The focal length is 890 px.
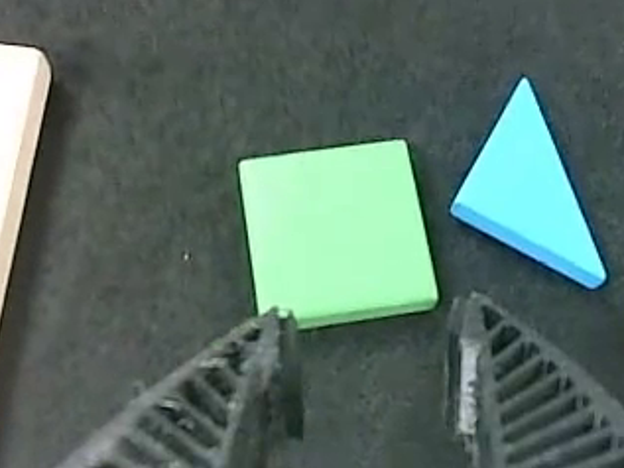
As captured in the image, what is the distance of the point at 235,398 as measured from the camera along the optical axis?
4.52 inches

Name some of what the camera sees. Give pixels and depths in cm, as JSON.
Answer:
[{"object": "green square", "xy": [339, 233], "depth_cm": 17.9}, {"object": "light-blue triangle", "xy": [526, 191], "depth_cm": 18.2}]

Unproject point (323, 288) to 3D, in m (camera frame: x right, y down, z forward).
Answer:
(0.002, 0.011, 0.175)

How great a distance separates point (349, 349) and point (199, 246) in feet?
0.124

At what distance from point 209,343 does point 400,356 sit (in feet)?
0.125

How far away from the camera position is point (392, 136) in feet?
0.644

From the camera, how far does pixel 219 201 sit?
0.191 metres

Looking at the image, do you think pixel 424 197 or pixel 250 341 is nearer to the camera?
pixel 250 341

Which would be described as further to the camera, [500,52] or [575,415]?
[500,52]

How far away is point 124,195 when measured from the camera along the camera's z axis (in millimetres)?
192

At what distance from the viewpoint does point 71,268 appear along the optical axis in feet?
0.610

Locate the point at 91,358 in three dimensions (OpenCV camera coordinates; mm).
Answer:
(-43, 24, 179)

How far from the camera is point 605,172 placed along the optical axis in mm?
194

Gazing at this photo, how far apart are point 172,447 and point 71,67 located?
12.1 cm

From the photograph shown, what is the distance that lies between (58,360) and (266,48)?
82 mm

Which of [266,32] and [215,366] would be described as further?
[266,32]

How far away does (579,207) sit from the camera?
190 mm

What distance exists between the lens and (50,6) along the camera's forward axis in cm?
20.9
